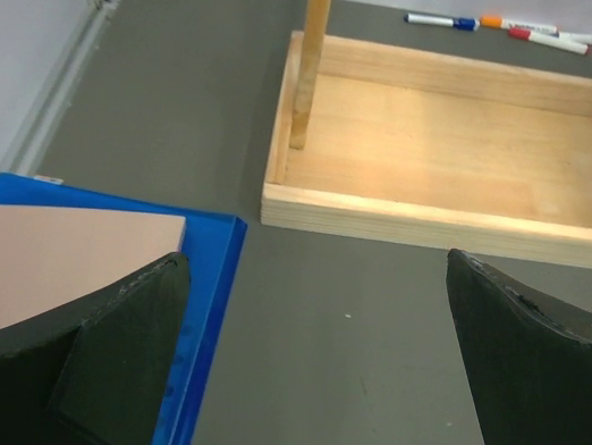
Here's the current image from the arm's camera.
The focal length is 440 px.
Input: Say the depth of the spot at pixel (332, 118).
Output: 513 millimetres
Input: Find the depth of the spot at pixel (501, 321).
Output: 103 millimetres
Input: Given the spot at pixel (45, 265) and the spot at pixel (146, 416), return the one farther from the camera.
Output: the spot at pixel (45, 265)
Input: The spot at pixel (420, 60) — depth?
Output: 516 millimetres
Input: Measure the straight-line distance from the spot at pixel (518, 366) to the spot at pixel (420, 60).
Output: 488 millimetres
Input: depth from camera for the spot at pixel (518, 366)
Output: 95 millimetres
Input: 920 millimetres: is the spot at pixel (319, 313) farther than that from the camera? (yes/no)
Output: no
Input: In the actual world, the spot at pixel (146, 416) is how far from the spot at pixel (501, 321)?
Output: 92 millimetres
